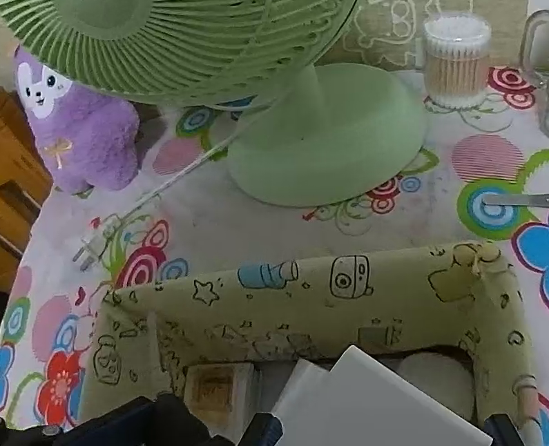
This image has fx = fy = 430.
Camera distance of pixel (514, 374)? About 12.1 cm
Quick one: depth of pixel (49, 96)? About 35.8 cm
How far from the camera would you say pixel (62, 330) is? About 34.4 cm
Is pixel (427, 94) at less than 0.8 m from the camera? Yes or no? Yes
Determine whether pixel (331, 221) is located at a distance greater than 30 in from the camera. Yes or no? No
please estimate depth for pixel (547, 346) About 20.0 cm
